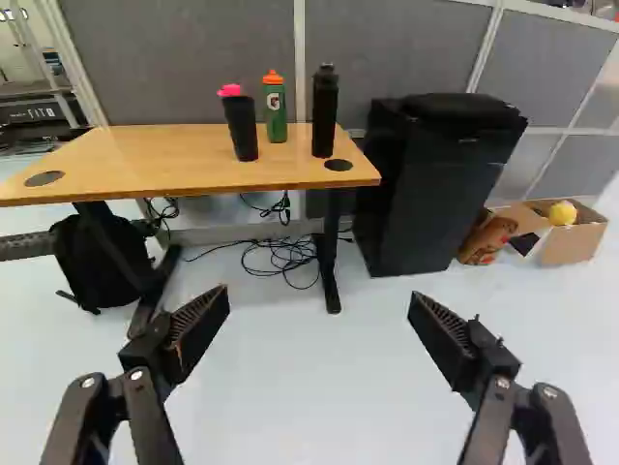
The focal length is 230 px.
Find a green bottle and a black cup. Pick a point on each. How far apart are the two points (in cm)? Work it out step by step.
Green bottle: at (274, 81), depth ≈ 75.1 cm
Black cup: at (239, 108), depth ≈ 63.3 cm
Difference across the image ≈ 17.3 cm
Depth difference = 75.1 − 63.3 = 11.8 cm
Total distance = √(difference across the image² + depth difference²) = √(17.3² + 11.8²) = 20.9 cm
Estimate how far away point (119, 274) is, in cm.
102.5
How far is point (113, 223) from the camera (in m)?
0.903
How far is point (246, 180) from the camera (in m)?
0.653
